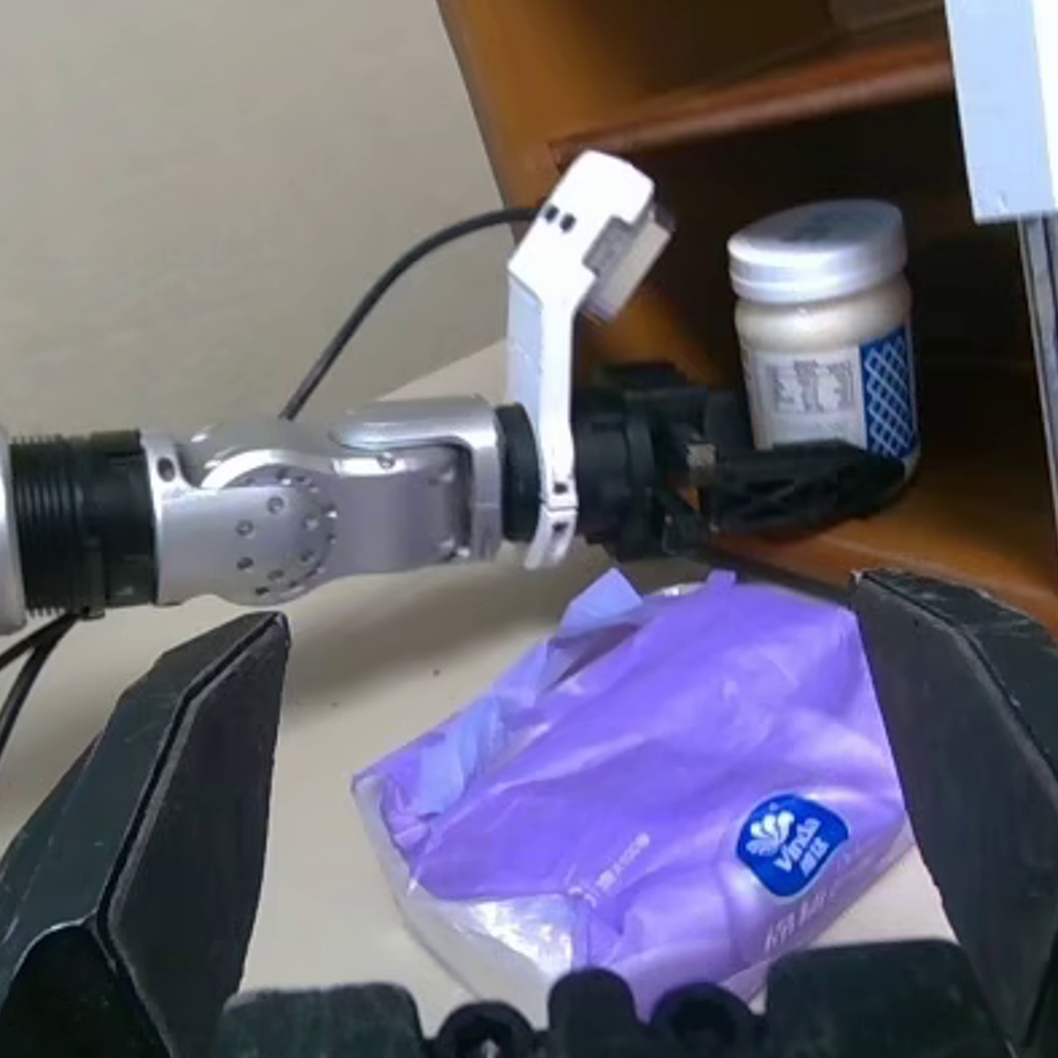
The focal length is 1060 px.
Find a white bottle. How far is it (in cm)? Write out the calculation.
Position in the image: (817, 270)
Edges: (814, 205), (831, 436)
Span in pixels = √((831 − 814)² + (436 − 205)²) = 232 px
Real span ≈ 7.9 cm
Distance = focal length × real span ÷ span in pixels = 1060 × 7.9 ÷ 232 = 36.1 cm
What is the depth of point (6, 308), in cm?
93.9
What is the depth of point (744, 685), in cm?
24.4
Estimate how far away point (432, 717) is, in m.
0.36
